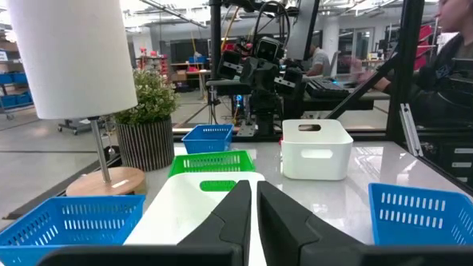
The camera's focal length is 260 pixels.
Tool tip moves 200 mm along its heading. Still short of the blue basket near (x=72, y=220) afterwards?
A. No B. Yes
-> B
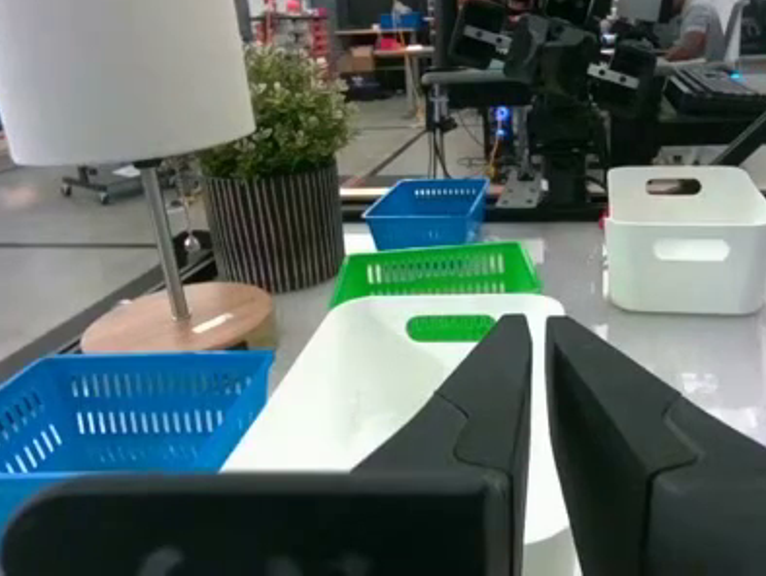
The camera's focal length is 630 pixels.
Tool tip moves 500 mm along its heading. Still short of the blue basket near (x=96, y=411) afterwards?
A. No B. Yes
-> A
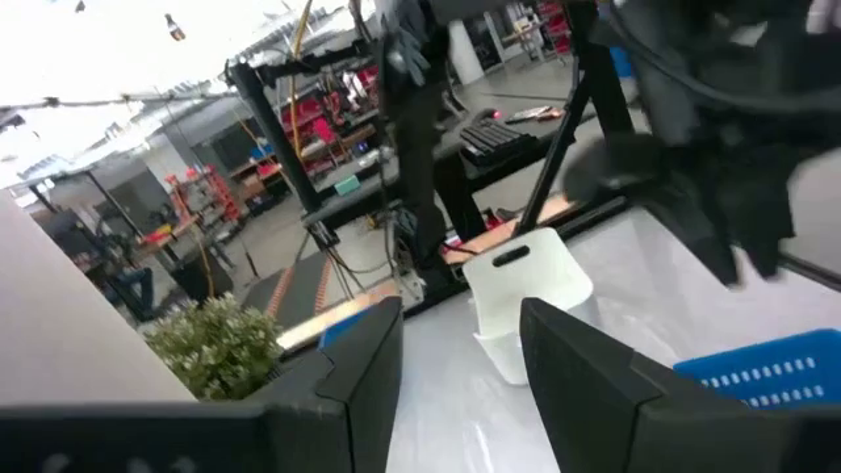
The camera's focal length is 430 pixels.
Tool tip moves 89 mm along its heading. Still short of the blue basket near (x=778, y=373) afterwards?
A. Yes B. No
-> A
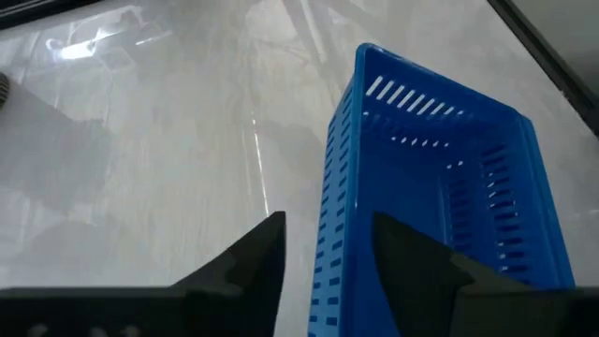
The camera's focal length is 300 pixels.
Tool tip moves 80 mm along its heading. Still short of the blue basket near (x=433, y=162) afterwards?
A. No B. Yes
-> B
